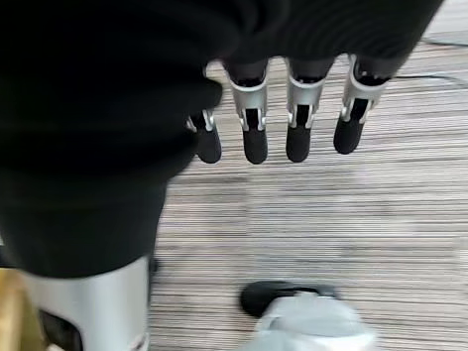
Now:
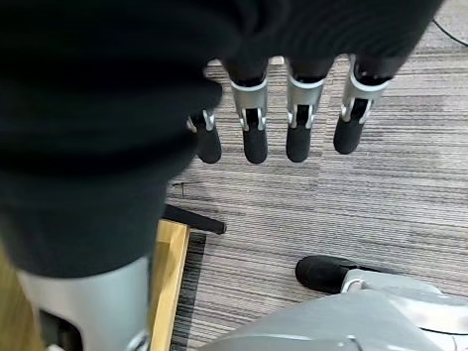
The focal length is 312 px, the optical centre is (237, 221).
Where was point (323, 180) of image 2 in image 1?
[256, 205]
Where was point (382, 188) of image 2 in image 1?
[309, 208]
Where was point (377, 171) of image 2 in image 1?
[303, 191]
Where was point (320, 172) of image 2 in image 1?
[253, 197]
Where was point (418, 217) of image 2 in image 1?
[344, 232]
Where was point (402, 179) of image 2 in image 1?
[325, 198]
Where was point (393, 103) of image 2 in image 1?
hidden
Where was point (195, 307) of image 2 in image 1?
out of view
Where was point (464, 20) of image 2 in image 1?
hidden
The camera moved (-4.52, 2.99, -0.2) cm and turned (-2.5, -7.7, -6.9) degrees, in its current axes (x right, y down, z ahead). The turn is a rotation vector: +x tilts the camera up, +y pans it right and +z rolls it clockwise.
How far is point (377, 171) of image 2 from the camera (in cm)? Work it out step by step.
Same point in image 1: (303, 191)
Lens distortion: small
With the camera's turn undone = (303, 191) rotated by (2.5, 7.7, 6.9) degrees = (353, 187)
Shift in x = 353 - 377 = -24 px
Pixels from centre = 353 - 237 = 116 px
Depth = (focal length * move right - pixels from centre * move ahead) / shift = (312 * (-4.52) - 116 * (-0.2)) / (-24) = (-1410.24 - (-23.2)) / (-24) = -1387.04 / (-24) = 57.8 cm
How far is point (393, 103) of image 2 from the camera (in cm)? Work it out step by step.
Same point in image 1: hidden, so can't triangulate
Depth by eye ≈ 58.8 cm
